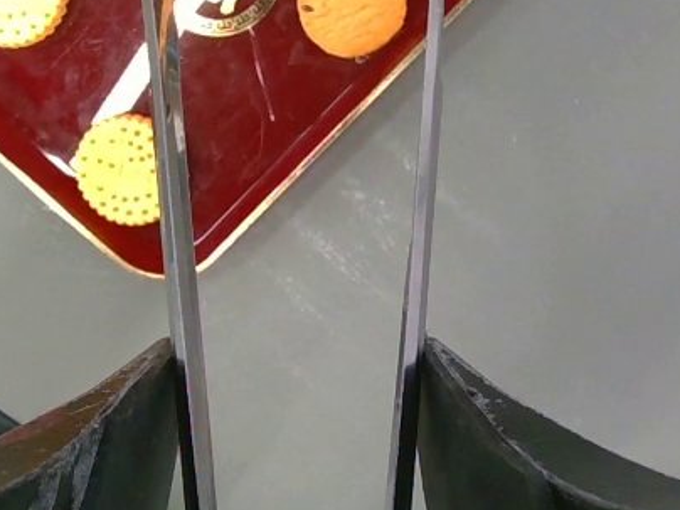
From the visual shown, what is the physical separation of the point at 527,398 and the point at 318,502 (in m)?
0.124

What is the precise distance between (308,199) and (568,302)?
0.439 ft

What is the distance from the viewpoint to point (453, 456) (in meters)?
0.110

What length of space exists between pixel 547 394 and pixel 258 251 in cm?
16.2

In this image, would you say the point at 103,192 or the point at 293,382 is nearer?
the point at 103,192

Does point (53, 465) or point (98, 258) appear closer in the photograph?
point (53, 465)

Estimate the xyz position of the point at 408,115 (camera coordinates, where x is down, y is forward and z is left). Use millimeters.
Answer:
(-61, 290, -30)

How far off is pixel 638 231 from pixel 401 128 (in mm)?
121

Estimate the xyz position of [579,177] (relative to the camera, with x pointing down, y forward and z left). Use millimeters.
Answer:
(-35, 301, -108)

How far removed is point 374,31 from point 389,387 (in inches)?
6.70

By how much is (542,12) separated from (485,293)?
12.7 cm

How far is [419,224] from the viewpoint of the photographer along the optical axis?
0.303 m

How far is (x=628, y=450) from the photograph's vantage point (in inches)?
13.64

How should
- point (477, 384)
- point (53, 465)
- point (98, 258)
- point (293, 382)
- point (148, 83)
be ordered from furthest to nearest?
point (293, 382) > point (98, 258) > point (148, 83) > point (477, 384) > point (53, 465)

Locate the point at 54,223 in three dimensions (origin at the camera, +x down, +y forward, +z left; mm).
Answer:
(-15, 301, 133)

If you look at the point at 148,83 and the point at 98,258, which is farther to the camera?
the point at 98,258

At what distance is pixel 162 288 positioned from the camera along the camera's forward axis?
312 millimetres

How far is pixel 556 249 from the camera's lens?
312 mm

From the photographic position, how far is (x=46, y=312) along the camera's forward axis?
1.033 feet

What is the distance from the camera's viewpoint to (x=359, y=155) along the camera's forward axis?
11.62 inches

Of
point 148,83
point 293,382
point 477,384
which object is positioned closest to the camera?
point 477,384

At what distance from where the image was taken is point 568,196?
304 mm

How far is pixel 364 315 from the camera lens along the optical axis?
0.319m
